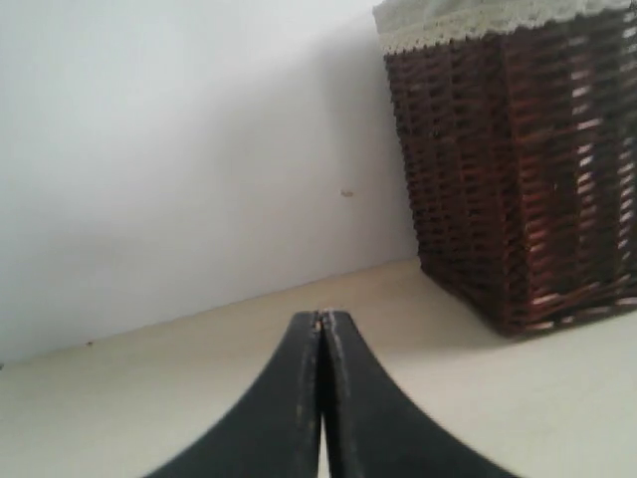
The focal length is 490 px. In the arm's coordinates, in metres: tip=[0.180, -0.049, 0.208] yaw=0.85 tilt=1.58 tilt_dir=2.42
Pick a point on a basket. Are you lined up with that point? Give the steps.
Basket: pixel (516, 105)
Going straight down, the gripper lands: below the image
Gap right in the image ≈ 0.168 m
Gap up in the image ≈ 0.324 m
Image right, in the arm's axes = (cos(yaw), sin(yaw)) = (cos(0.85), sin(0.85)) = (0.660, 0.751)
Image up, in the arm's axes = (-sin(yaw), cos(yaw)) = (-0.751, 0.660)
Move = gap right * image right + gap up * image up = 0.168 * (0.660, 0.751) + 0.324 * (-0.751, 0.660) = (-0.132, 0.340) m
Target = tip + move = (0.180, -0.049) + (-0.132, 0.340) = (0.048, 0.291) m
Length of the move = sqrt((-0.132)^2 + 0.340^2) = 0.365 m
Lined up (within 0.02 m)? 0.365 >= 0.02, so no
